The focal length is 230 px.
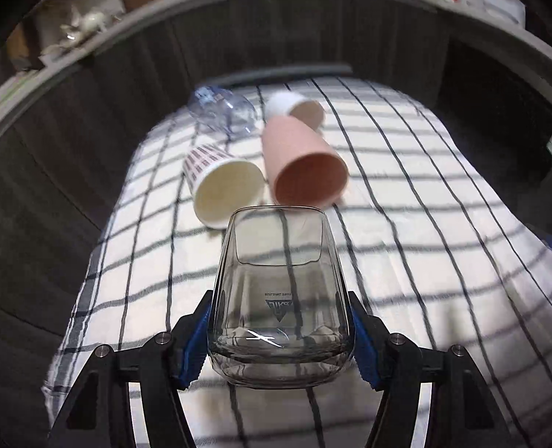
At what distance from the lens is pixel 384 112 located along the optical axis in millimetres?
335

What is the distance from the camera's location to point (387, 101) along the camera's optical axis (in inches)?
14.18

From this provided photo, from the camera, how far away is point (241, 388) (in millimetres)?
139

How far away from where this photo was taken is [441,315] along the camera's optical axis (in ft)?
0.484

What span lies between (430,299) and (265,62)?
0.824 m

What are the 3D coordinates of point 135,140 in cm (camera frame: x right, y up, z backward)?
(-63.8, 39.0, -82.9)

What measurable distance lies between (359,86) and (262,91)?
21.4 centimetres

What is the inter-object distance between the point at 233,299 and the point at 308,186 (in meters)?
0.159

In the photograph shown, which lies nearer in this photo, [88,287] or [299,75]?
[88,287]

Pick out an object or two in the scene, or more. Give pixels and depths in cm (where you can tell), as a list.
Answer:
- paper cup (224, 187): 20.3 cm
- checked cloth (411, 245): 19.2 cm
- clear plastic bottle (224, 112)
- pink cup (306, 165)

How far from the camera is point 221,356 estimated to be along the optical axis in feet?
0.256

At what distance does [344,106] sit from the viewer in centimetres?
35.3

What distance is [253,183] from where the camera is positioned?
217 millimetres

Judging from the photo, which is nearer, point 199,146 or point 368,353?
point 368,353

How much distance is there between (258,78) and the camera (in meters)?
0.692

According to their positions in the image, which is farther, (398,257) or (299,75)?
(299,75)

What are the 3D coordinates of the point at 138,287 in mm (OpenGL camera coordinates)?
(-147, -65, -200)

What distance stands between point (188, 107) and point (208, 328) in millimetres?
367
